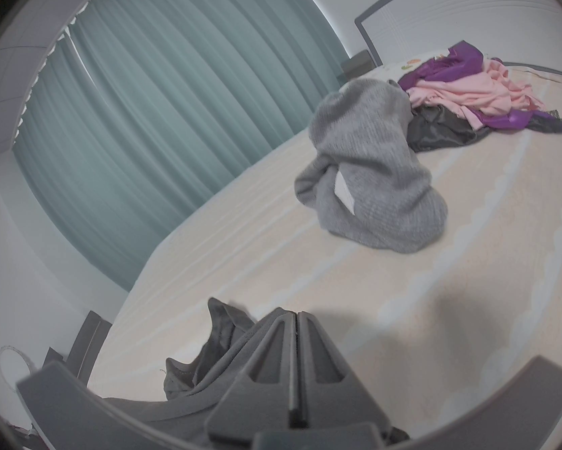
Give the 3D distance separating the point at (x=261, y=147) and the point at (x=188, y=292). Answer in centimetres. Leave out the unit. 118.3
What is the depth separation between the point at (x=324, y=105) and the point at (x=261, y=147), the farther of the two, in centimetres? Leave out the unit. 109.1
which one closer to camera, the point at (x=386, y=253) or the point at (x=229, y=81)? point at (x=386, y=253)
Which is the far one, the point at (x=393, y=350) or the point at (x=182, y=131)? point at (x=182, y=131)
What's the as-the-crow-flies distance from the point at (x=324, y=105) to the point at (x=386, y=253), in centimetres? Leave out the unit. 16.5
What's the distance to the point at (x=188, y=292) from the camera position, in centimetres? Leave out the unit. 31.1
